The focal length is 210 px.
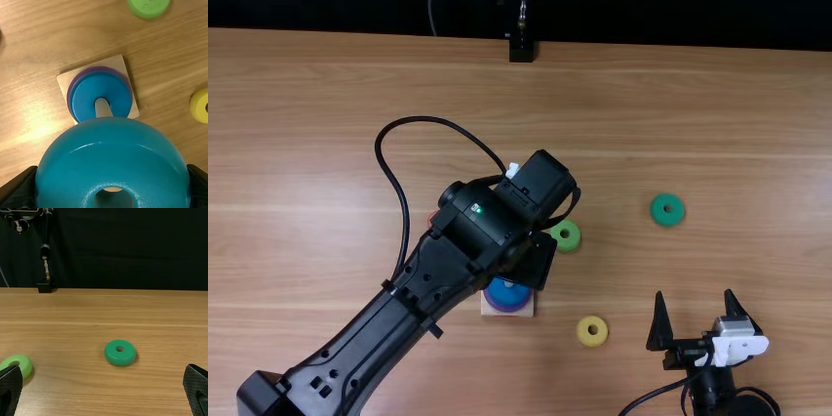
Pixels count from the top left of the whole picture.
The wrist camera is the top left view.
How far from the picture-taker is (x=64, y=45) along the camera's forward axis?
0.260 metres

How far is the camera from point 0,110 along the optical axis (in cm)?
27.5

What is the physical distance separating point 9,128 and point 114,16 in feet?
0.663

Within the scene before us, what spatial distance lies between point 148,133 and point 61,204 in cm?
4.0

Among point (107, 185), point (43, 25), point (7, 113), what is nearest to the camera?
point (107, 185)

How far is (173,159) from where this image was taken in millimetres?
74

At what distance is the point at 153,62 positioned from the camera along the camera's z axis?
0.272 metres

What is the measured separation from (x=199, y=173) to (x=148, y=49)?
0.713ft

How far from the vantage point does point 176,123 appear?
0.296 metres

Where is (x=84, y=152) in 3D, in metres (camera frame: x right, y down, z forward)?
(-0.007, 0.017, 0.072)

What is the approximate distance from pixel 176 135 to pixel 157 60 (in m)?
0.114

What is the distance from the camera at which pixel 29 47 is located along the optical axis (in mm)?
258

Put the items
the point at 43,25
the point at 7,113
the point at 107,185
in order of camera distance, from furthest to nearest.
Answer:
the point at 7,113, the point at 43,25, the point at 107,185

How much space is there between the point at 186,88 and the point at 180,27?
0.081 metres

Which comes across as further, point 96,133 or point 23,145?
point 23,145

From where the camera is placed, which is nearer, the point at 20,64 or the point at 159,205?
the point at 159,205

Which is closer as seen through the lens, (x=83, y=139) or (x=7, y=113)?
(x=83, y=139)

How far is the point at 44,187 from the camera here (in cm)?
7.4

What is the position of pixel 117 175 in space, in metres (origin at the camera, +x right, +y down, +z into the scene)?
(0.004, 0.024, 0.071)

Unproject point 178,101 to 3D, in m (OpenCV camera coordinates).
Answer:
(0.104, -0.004, 0.288)

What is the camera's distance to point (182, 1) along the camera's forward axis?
10.05 inches

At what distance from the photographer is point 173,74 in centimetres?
27.8
